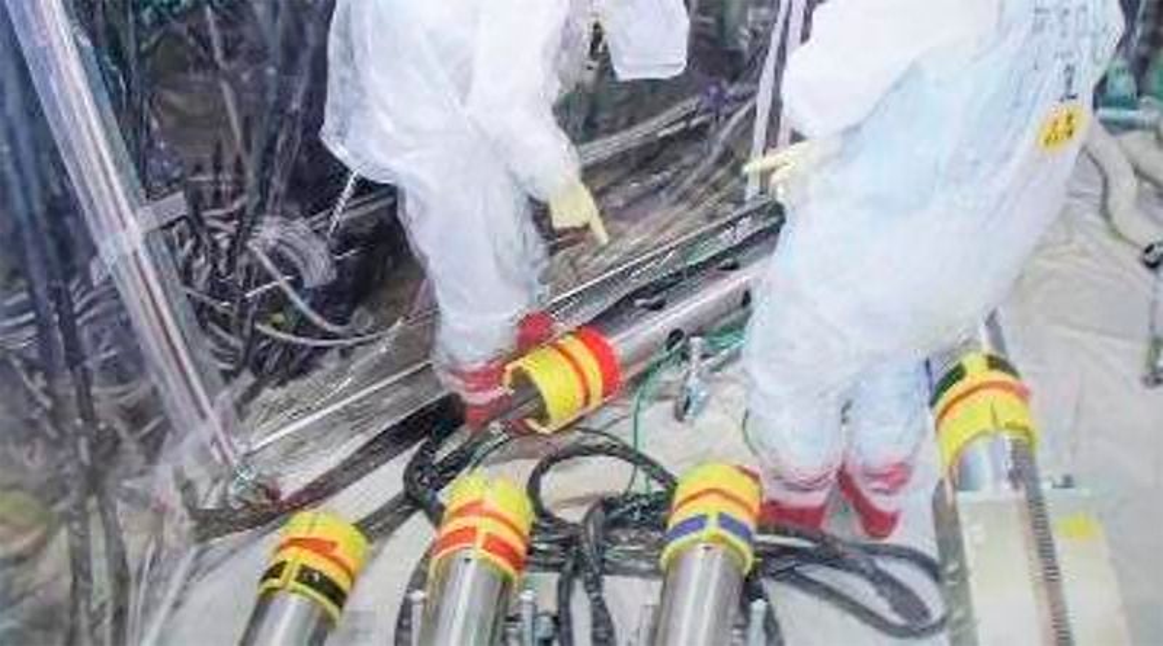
Which is more close to camera, the surface at column 310, row 149 or the clamp on pipe at column 980, row 405? The clamp on pipe at column 980, row 405 is closest.
Depth reading at the yellow glove at column 791, row 165? The depth is 4.40 m.
distance from the yellow glove at column 791, row 165 to the clamp on pipe at column 980, row 405? It's about 0.71 m.
What's the z-distance of the surface at column 191, row 239 from the camera? 4.87 m from the camera.
